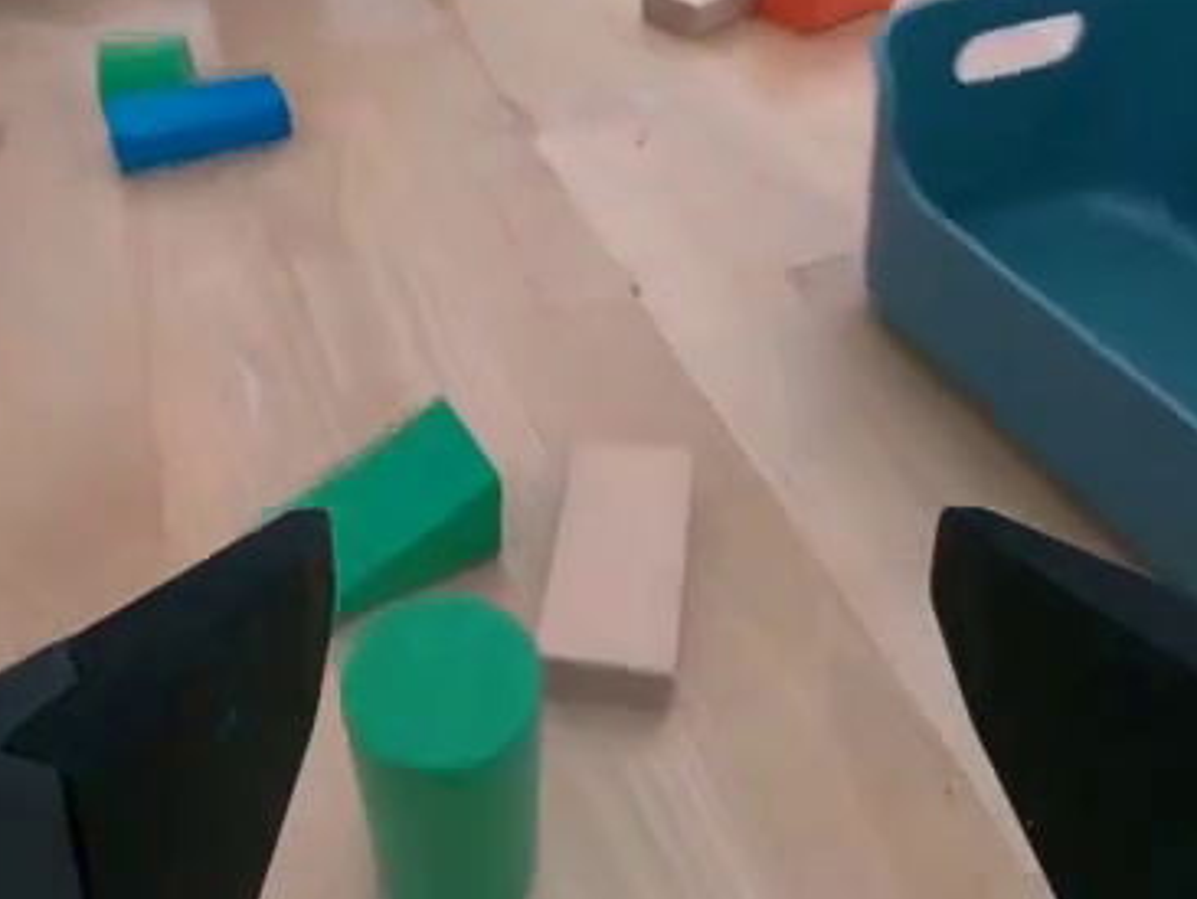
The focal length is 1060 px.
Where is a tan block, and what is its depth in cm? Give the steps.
Pixel: (616, 563)
Edge pixels: (551, 565), (684, 579)
Apparent size = sqrt((684 - 551)^2 + (579 - 565)^2) = 134 px
Physical size: about 2.8 cm
Distance from the camera = focal length * physical size / apparent size = 1060 * 2.8 / 134 = 22.1 cm
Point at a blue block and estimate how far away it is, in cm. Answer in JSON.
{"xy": [184, 109], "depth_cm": 35.4}
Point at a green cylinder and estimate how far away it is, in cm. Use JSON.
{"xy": [443, 717], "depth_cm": 14.8}
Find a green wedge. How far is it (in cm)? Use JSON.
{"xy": [387, 508], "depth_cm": 23.0}
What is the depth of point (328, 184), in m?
0.351
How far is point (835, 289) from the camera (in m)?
0.314
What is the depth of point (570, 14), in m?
0.447
